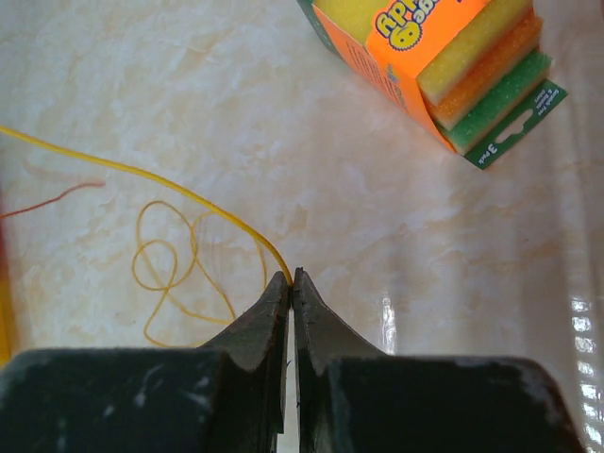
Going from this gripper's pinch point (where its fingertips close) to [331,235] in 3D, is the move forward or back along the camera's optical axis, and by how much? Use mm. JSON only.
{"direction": "forward", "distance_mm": 121}

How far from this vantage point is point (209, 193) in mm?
323

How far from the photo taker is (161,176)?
0.350 metres

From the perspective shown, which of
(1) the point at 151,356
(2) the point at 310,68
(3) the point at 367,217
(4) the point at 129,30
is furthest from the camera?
(4) the point at 129,30

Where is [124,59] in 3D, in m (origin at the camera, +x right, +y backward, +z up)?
(-0.197, -0.405, 0.188)

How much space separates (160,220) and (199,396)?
33.4 centimetres

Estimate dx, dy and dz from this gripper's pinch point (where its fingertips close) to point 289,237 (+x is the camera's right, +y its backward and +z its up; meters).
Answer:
(-0.006, -0.135, 0.014)

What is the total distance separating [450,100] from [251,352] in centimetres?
18.6

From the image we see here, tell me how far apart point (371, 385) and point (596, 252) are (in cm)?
23.3

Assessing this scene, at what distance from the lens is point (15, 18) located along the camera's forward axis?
1.711 ft

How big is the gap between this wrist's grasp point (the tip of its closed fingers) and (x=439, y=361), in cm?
11.7

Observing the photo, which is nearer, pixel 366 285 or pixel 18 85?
pixel 366 285

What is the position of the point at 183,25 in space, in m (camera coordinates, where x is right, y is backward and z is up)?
(-0.121, -0.375, 0.210)

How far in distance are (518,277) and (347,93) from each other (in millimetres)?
176

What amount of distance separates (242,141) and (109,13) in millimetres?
275

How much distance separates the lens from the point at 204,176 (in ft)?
1.079

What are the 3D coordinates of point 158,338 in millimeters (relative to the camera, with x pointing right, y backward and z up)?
(-125, -319, -94)

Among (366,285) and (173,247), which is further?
(173,247)

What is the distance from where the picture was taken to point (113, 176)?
0.379 m

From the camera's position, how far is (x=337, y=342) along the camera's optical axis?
0.080 m

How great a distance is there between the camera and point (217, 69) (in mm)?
345

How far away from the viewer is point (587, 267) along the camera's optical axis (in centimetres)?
20.4

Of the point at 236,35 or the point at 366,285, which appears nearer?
the point at 366,285

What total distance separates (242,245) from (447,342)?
16.6 centimetres

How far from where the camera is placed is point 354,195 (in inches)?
10.55

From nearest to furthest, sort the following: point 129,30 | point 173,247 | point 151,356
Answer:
point 151,356, point 173,247, point 129,30

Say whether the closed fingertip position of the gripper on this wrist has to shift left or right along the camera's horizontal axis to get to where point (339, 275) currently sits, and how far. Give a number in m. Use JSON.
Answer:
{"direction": "right", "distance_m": 0.030}
